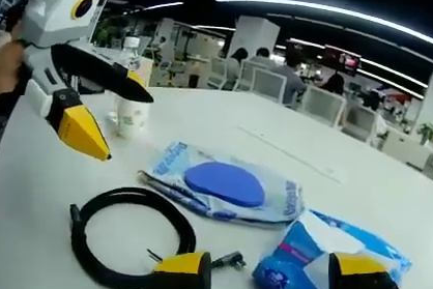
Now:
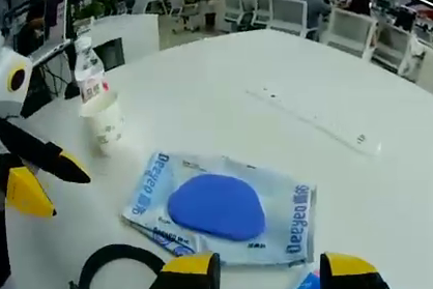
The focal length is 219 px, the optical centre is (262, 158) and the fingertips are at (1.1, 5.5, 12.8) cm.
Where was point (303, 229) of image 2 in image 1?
[296, 200]
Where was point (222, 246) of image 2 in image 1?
[232, 206]
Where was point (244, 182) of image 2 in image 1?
[249, 172]
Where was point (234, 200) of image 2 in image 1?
[240, 181]
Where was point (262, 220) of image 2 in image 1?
[263, 196]
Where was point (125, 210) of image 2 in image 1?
[147, 169]
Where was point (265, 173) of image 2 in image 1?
[264, 170]
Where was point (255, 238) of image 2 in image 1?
[257, 206]
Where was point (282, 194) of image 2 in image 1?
[277, 184]
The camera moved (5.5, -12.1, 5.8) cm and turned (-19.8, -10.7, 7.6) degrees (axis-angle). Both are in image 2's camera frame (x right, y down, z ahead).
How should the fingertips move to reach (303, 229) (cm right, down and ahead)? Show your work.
Same point in image 1: (296, 200)
Lens distortion: small
With the camera's turn undone = (296, 200) rotated by (19.8, 10.7, -7.6) degrees = (340, 116)
Parallax in y = 116 - 229 = -113 px
Pixels from centre = 116 - 158 = -42 px
Depth = (focal length * move down - pixels from centre * move ahead) / parallax = (219 * (-12.1) - (-42) * 5.8) / (-113) = (-2649.9 - (-243.6)) / (-113) = -2406.3 / (-113) = 21.3 cm
Right of the camera: about 4.2 cm
Down from the camera: about 7.3 cm
Offset = (right, down, depth) - fingertips = (4.2, 7.3, 21.3) - (1.1, 5.5, 12.8) = (3.1, 1.8, 8.5) cm
If I closed now, would that point be between the fingertips? no
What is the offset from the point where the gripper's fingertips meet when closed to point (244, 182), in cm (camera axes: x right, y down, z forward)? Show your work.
Same point in image 1: (249, 172)
Lens distortion: small
With the camera's turn undone = (249, 172) rotated by (19.8, 10.7, -7.6) degrees = (287, 93)
Parallax in y = 93 - 182 = -89 px
Pixels from centre = 93 - 158 = -65 px
Depth = (focal length * move down - pixels from centre * move ahead) / parallax = (219 * (-12.1) - (-65) * 5.8) / (-89) = (-2649.9 - (-377)) / (-89) = -2272.9 / (-89) = 25.5 cm
Right of the camera = (x - centre x) * depth / focal length = (244 - 262) * 25.5 / 219 = -2.1 cm
Down from the camera = (y - centre y) * depth / focal length = (182 - 158) * 25.5 / 219 = 2.8 cm
Offset = (right, down, depth) - fingertips = (-2.1, 2.8, 25.5) - (1.1, 5.5, 12.8) = (-3.2, -2.7, 12.7) cm
If I closed now, would that point be between the fingertips? no
